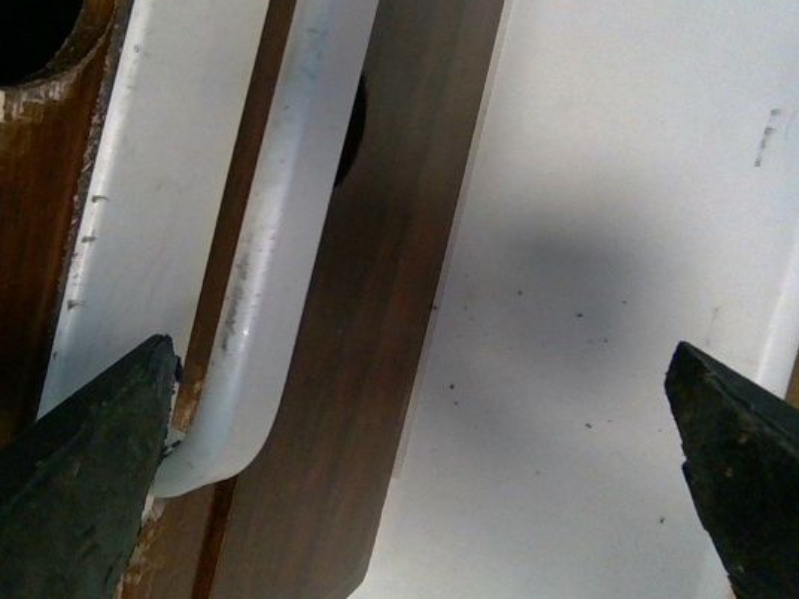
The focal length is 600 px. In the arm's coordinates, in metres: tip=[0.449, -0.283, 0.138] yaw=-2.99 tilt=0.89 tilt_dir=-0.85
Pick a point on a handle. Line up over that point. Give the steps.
Handle: pixel (255, 227)
Spot straight below the gripper: (592, 363)
Error right in the picture ≈ -0.014 m
Error up in the picture ≈ 0.018 m
Picture right, in the arm's axes = (cos(yaw), sin(yaw)) = (cos(-2.99), sin(-2.99)) = (-0.989, -0.151)
Picture up, in the arm's axes = (-sin(yaw), cos(yaw)) = (0.151, -0.989)
Move = error right × picture right + error up × picture up = -0.014 × (-0.989, -0.151) + 0.018 × (0.151, -0.989) = (0.017, -0.016) m
New position = tip + move = (0.449, -0.283) + (0.017, -0.016) = (0.466, -0.299) m
Distance to move = √(0.017² + (-0.016)²) = 0.023 m
Lined up already (within 0.02 m)? 0.023 ≥ 0.02, so no
